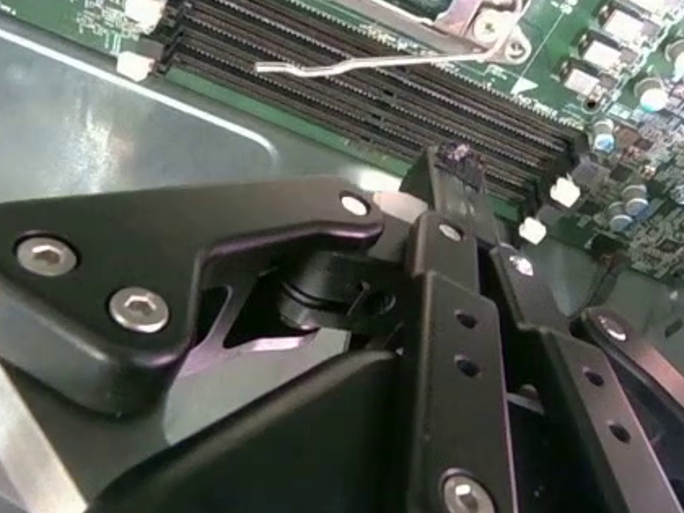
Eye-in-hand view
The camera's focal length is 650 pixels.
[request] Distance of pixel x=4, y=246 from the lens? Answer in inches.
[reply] 2.9 inches
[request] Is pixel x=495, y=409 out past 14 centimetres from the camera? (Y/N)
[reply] N
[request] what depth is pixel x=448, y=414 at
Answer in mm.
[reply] 73 millimetres
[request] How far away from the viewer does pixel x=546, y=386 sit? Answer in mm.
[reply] 91 millimetres
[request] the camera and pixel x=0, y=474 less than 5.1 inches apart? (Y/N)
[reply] Y
